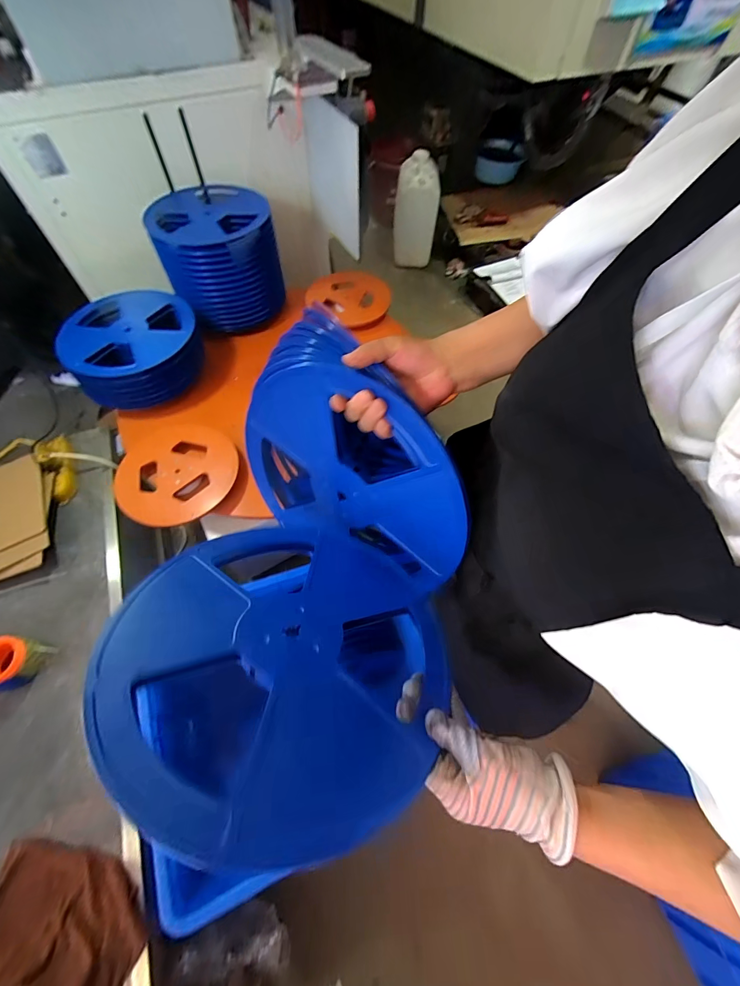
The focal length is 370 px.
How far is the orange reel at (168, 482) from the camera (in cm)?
88.2
